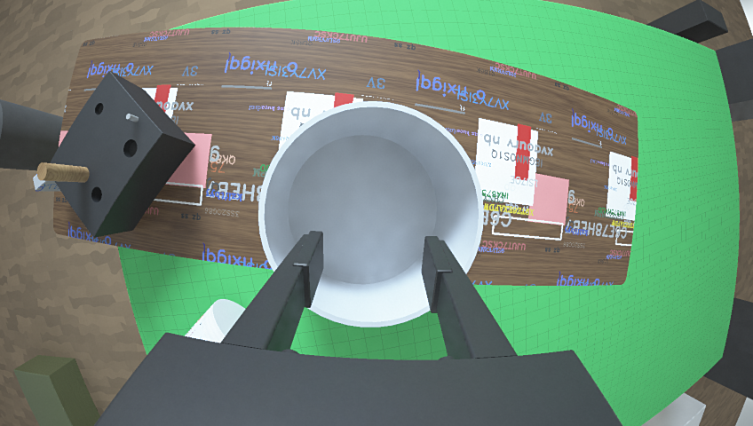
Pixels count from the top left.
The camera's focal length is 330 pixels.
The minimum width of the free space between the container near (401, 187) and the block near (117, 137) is 9.3 cm.
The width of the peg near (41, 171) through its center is 1.2 cm.
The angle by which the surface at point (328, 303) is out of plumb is 1 degree.
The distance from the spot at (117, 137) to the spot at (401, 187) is 23.4 cm.
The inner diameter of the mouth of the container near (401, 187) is 12.8 cm.
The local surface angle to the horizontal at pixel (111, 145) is 0 degrees.
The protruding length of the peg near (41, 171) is 4.9 cm.
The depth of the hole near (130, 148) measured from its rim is 0.8 cm.
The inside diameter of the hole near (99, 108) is 1.0 cm.
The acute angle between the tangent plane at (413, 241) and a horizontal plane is 0 degrees.
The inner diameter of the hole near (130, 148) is 1.4 cm.
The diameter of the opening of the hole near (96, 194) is 1.2 cm.
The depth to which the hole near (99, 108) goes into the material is 0.5 cm.
